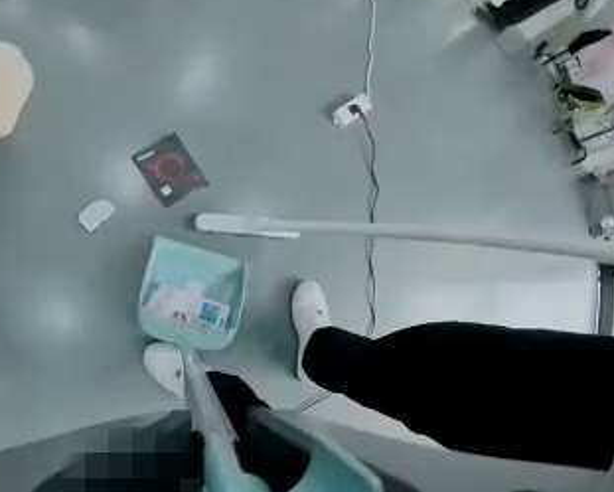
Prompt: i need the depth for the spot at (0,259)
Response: 0.487 m

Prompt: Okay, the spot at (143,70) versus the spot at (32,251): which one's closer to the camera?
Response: the spot at (32,251)

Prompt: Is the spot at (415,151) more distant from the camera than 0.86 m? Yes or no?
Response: yes

